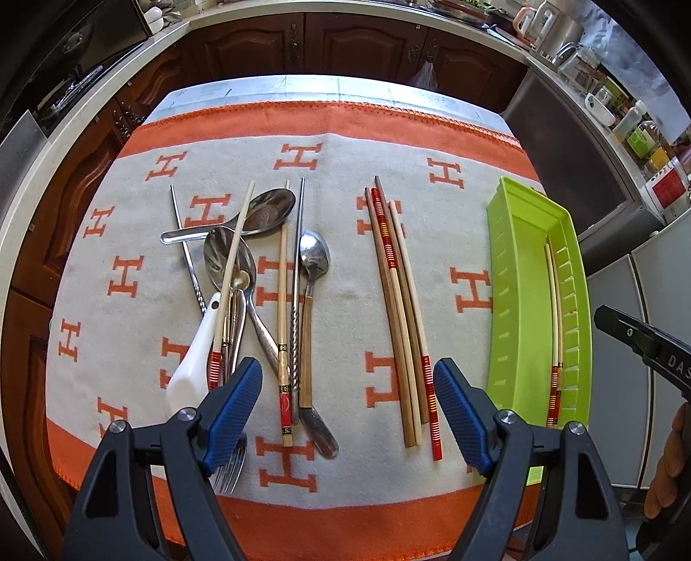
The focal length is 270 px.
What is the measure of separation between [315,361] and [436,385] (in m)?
0.110

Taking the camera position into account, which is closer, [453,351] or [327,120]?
[453,351]

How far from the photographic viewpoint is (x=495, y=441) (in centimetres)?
6.4

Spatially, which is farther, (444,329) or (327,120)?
(327,120)

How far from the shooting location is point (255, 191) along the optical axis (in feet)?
0.802

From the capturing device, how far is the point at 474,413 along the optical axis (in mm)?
75

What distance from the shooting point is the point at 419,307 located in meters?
0.216

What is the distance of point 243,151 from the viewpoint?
0.861 ft

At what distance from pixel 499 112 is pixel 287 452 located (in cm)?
119.0

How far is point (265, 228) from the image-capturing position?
8.91 inches

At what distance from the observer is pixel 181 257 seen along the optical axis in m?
0.214

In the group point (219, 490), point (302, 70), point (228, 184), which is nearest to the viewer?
point (219, 490)

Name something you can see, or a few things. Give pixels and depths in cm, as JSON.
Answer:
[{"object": "lime green tray", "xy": [505, 311], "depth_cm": 20.1}]

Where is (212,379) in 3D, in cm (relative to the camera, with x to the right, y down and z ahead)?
(-9.9, 6.5, 17.5)

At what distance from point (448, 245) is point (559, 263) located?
0.521ft

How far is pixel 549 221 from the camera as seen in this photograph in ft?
0.841

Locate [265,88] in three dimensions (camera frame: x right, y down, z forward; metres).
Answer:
(-0.127, -0.331, 0.322)

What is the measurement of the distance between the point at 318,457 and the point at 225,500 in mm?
91
